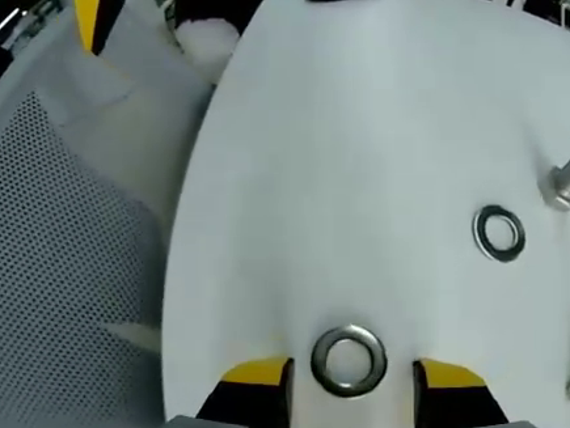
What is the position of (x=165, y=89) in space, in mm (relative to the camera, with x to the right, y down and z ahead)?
(-103, -103, 199)

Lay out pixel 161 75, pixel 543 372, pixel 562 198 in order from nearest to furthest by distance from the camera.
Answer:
pixel 543 372 → pixel 562 198 → pixel 161 75

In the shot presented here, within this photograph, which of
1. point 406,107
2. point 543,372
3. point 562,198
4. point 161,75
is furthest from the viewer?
point 161,75

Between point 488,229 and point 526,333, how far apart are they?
63 millimetres

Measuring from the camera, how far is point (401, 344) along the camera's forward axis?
111 mm

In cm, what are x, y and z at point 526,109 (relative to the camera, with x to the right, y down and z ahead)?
(19.4, -9.8, 15.6)

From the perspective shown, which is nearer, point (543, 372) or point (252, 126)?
point (543, 372)

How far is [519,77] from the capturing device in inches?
6.89

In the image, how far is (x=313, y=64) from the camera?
21.3 centimetres

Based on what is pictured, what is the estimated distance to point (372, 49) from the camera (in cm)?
21.3

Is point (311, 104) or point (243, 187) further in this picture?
point (311, 104)

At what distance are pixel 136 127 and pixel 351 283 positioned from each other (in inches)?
7.01

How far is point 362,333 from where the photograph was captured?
117 millimetres

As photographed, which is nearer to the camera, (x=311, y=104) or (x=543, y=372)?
(x=543, y=372)

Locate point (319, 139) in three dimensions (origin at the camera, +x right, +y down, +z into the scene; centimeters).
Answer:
(2.0, -4.8, 17.2)

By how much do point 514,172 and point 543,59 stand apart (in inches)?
9.33

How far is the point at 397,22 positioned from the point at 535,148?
0.200 metres

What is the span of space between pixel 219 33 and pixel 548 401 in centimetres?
109.1

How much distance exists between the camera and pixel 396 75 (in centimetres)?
19.1

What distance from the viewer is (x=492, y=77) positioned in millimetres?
178

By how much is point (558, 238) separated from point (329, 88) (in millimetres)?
193

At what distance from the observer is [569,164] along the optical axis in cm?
9.8

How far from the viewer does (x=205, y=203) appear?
0.168m
